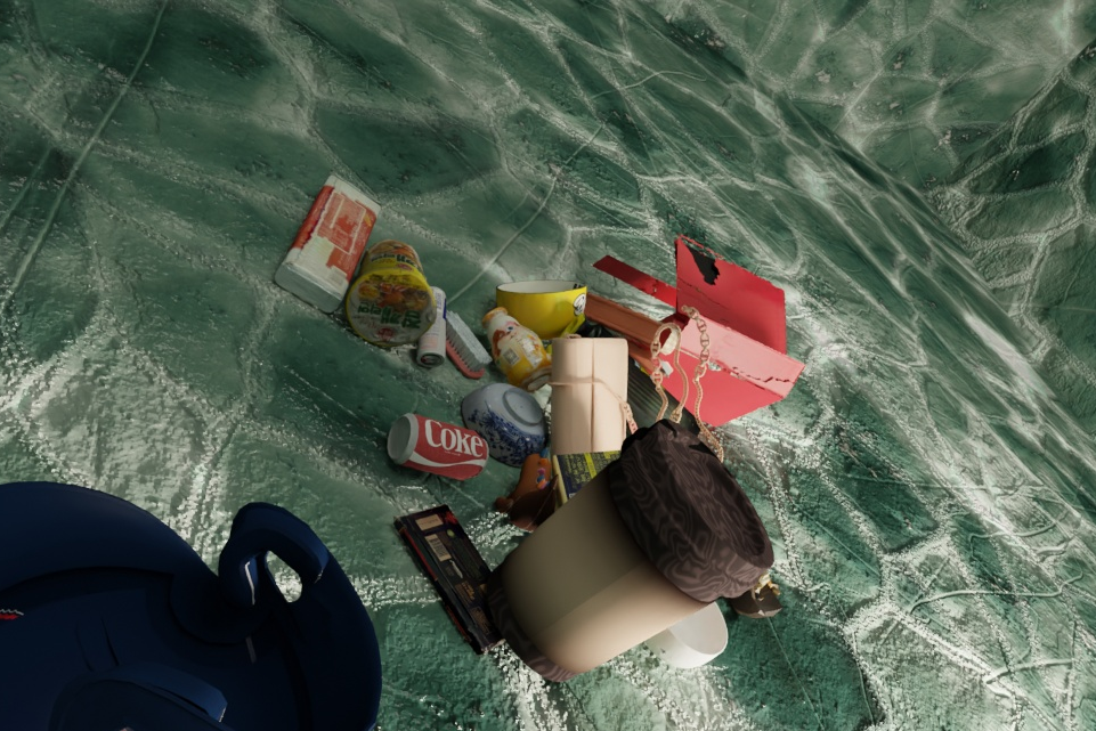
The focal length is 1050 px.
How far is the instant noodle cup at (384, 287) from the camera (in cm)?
118.6
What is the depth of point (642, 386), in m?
1.128
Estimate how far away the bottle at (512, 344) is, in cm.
128.0
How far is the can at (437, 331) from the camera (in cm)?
121.2
